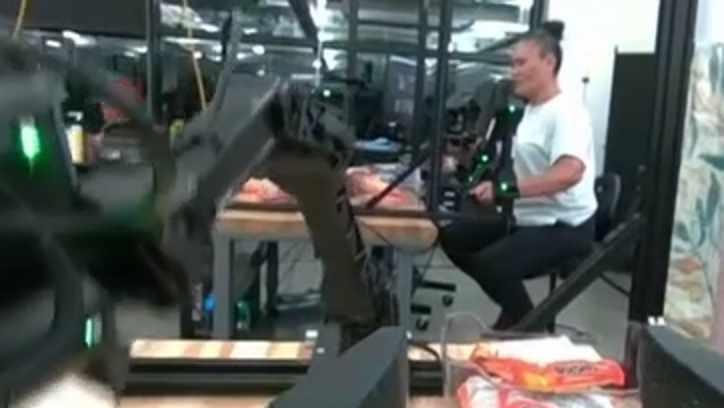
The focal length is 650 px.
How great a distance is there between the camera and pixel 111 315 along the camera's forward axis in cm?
31.4

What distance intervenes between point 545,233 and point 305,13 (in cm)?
284.8

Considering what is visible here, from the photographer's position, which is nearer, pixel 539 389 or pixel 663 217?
pixel 539 389

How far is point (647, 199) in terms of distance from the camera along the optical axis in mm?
813

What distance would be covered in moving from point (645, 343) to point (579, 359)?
0.642 meters

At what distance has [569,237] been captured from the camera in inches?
94.11

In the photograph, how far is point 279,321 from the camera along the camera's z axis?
2.974m

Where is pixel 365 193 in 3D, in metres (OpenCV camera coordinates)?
(0.021, -0.040, 2.611)

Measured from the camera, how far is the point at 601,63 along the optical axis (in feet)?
14.636

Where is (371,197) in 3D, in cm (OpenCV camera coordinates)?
(4.4, -2.4, 256.9)

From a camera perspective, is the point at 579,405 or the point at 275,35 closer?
the point at 579,405

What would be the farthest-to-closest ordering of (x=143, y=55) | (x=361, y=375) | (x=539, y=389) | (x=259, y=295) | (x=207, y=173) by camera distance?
(x=143, y=55) > (x=259, y=295) > (x=539, y=389) > (x=207, y=173) > (x=361, y=375)

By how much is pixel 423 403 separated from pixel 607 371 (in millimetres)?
240

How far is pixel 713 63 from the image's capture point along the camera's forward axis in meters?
4.101

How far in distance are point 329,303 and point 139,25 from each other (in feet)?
14.280

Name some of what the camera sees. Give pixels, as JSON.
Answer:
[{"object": "person", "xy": [539, 159]}]

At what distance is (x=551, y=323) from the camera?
2.863 ft

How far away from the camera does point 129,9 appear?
4.621m
